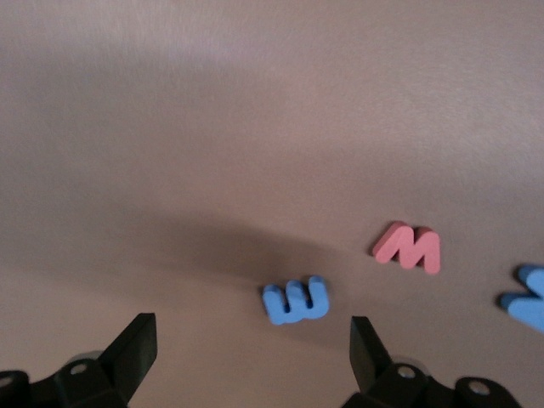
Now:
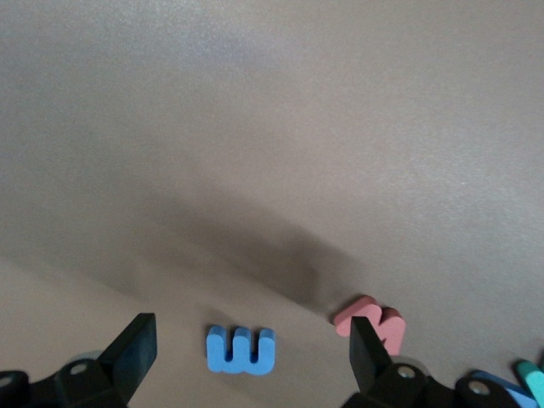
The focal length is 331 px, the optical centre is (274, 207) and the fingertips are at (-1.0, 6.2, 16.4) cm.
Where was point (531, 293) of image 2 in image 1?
out of view
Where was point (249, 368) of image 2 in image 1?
[308, 314]
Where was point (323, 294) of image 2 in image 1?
[355, 231]
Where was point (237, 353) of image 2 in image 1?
[293, 304]
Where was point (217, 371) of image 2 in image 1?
[280, 323]
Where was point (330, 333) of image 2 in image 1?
[372, 265]
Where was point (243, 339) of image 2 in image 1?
[295, 290]
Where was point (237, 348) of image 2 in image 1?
[292, 299]
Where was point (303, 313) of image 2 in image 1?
[342, 253]
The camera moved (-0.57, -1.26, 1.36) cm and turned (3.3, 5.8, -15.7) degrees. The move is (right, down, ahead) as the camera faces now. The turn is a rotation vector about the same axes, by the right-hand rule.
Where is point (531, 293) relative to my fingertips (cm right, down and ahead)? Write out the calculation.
In image 1: out of view, so can't triangulate
Estimated depth ≈ 16.4 cm
Right of the camera ≈ 12.9 cm
Down from the camera ≈ 4.3 cm
From the fingertips = (right, down, depth) − fingertips = (12.9, 4.3, 16.4) − (-1.0, 6.2, 16.4) = (13.9, -1.9, 0.0) cm
Between the fingers? no
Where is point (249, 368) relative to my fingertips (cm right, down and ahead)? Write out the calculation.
In image 1: (308, 314)
Lens distortion: small
Without the rotation = (308, 314) rotated by (-3.3, -5.8, 15.7) degrees = (242, 336)
Shift in y = 336 − 368 = -32 px
Pixels from centre = 336 − 207 = 129 px
Depth = (focal length × move down − pixels from centre × move ahead) ÷ shift = (331 × (-1.26) − 129 × 1.36) ÷ (-32) = (-417.06 − 175.44) ÷ (-32) = -592.5 ÷ (-32) = 18.5 cm
Right of the camera = (x − centre x) × depth ÷ focal length = (249 − 274) × 18.5 ÷ 331 = -1.4 cm
Down from the camera = (y − centre y) × depth ÷ focal length = (368 − 207) × 18.5 ÷ 331 = 9.0 cm
From the fingertips = (right, down, depth) − fingertips = (-1.4, 9.0, 18.5) − (-1.0, 6.2, 16.4) = (-0.4, 2.8, 2.1) cm
Between the fingers? no
